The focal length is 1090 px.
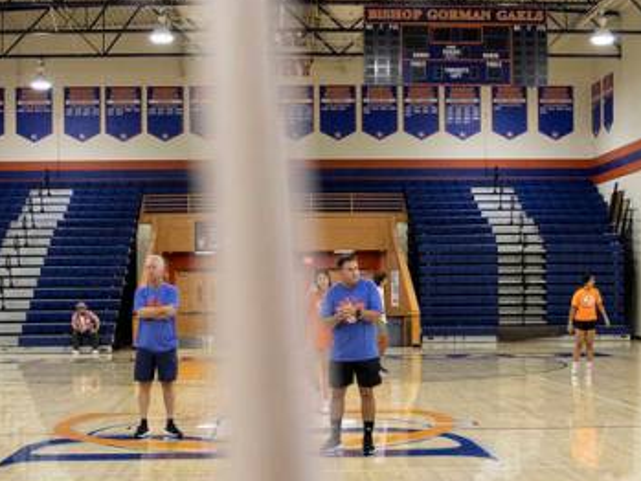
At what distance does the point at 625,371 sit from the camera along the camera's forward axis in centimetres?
1667

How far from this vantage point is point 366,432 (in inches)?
335

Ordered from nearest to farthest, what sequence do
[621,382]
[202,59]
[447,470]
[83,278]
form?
[202,59] → [447,470] → [621,382] → [83,278]

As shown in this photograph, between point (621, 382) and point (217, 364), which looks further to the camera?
point (621, 382)

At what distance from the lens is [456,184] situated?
2912 cm

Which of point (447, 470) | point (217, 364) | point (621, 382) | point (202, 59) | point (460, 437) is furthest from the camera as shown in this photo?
point (621, 382)

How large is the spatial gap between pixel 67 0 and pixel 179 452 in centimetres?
1635

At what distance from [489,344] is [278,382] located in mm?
23945

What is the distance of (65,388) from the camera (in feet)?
47.6

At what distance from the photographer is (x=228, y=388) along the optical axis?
0.52m

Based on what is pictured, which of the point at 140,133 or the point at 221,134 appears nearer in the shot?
the point at 221,134

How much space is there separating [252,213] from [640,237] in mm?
26470

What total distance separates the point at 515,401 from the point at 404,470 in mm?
5052

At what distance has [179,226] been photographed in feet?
85.9

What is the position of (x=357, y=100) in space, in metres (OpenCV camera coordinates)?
(0.94, -3.61, 28.97)

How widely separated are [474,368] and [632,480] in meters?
10.4

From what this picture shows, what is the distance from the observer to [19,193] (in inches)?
1108

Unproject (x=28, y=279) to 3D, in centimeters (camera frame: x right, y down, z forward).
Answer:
(-684, 95, 2525)

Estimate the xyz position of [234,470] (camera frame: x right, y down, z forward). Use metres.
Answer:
(-0.04, 0.12, 0.55)

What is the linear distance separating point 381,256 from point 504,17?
7385mm

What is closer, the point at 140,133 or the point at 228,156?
the point at 228,156

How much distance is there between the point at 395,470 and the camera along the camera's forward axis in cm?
774

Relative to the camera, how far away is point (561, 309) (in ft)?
85.1
